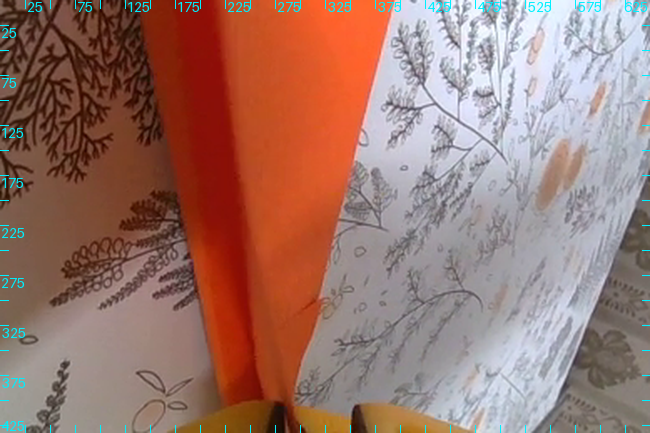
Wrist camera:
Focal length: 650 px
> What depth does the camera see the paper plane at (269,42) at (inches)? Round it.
Roughly 5 inches from the viewpoint.
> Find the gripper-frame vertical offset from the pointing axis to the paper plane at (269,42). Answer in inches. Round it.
2 inches up in the tool frame.
